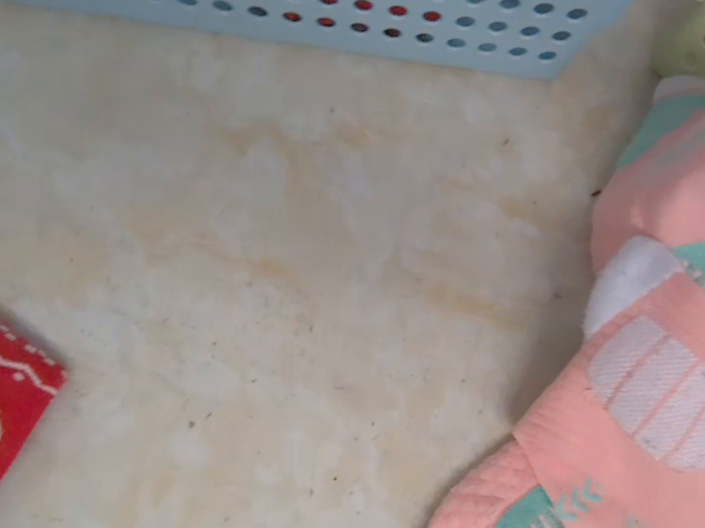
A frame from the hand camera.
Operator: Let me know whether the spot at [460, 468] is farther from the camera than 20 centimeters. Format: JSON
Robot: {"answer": true}
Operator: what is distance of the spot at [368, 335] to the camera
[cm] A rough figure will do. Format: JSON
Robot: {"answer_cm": 29}
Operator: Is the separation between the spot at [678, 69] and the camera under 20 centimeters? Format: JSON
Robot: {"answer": false}
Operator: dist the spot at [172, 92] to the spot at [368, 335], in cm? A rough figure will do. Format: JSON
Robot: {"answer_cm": 14}
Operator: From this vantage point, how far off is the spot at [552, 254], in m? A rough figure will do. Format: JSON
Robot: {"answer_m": 0.31}
